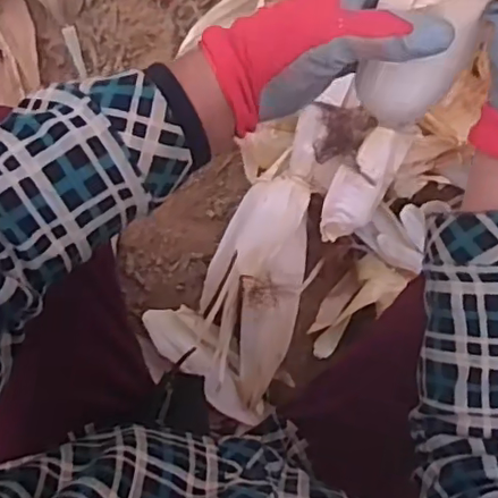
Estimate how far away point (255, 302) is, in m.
0.751
